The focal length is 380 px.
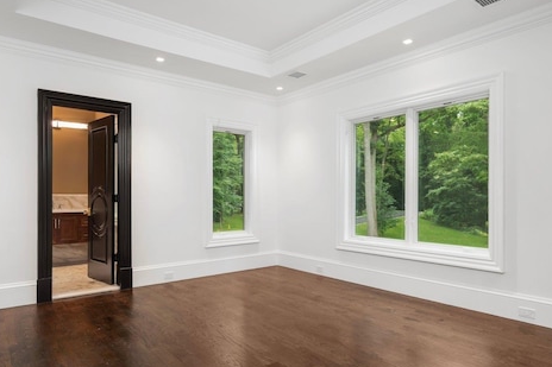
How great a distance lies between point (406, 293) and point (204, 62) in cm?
396

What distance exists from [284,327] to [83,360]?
5.68ft

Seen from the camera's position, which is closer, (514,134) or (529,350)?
(529,350)

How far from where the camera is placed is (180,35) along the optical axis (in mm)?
4777

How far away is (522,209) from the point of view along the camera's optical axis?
388 cm

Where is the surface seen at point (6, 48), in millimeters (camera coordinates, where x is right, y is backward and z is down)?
(-3036, -4210, -1523)

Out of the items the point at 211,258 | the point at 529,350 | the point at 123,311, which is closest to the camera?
the point at 529,350

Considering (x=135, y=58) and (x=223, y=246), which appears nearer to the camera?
(x=135, y=58)

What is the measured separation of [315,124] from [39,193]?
401cm

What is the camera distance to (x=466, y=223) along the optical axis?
448 centimetres

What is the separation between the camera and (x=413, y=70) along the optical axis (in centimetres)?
488

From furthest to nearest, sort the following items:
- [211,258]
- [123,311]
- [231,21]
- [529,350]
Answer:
[211,258]
[231,21]
[123,311]
[529,350]

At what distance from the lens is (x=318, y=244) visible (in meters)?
6.02

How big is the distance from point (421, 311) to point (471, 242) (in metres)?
1.04

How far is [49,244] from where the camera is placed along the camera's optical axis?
4.29m

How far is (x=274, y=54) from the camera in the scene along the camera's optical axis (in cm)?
557

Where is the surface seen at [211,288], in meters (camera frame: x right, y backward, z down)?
(-0.88, -5.02, 1.42)

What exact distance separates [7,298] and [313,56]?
467 cm

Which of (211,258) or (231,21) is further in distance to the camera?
(211,258)

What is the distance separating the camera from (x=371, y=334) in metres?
3.39

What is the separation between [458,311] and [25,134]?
5242mm

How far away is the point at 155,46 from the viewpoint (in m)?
4.55

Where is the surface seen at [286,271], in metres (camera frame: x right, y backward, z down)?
(0.16, -6.16, 1.45)
